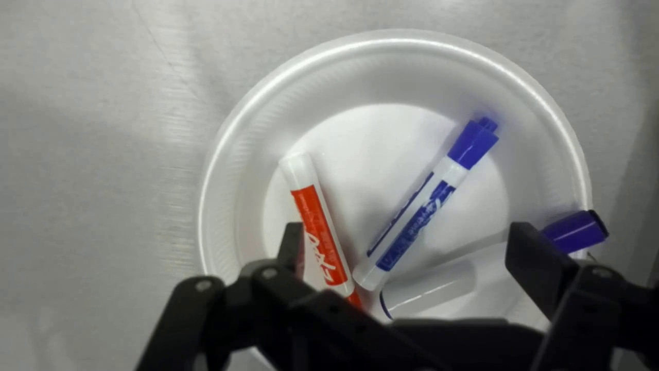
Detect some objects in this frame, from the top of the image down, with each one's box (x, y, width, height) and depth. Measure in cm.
1. white foam bowl: [198, 30, 394, 295]; 22.0 cm
2. blue marker: [353, 118, 145, 173]; 20.2 cm
3. red marker: [279, 154, 83, 155]; 21.4 cm
4. purple marker: [380, 210, 229, 108]; 23.6 cm

